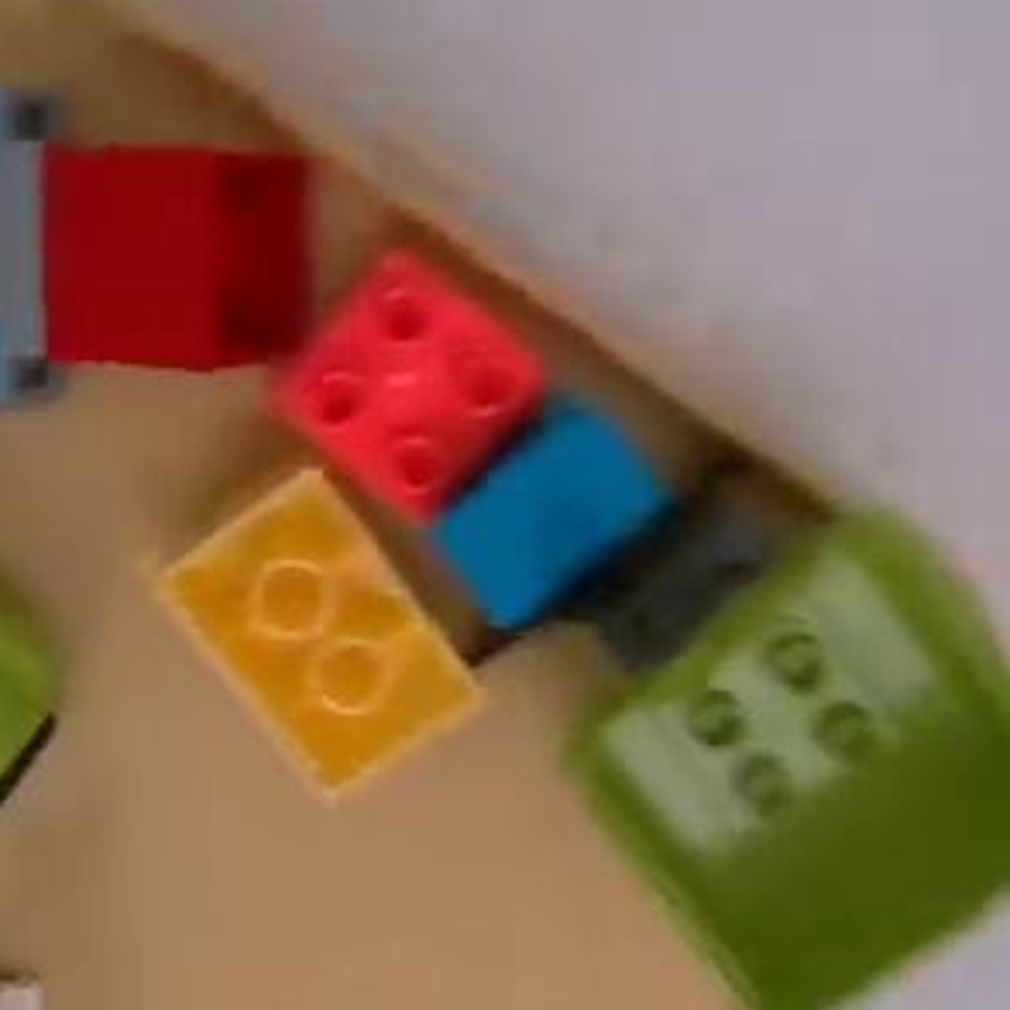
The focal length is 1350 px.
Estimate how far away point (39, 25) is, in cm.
21.6
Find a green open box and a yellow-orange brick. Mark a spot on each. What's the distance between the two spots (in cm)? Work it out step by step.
Green open box: pixel (846, 774), depth ≈ 21.7 cm
Yellow-orange brick: pixel (314, 637), depth ≈ 22.7 cm
Offset across the image ≈ 9.0 cm
Depth offset = 22.7 − 21.7 = 1.0 cm
Straight-line distance = √(offset across the image² + depth offset²) = √(9.0² + 1.0²) = 9.1 cm
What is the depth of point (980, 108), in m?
0.225
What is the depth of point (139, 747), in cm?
25.1
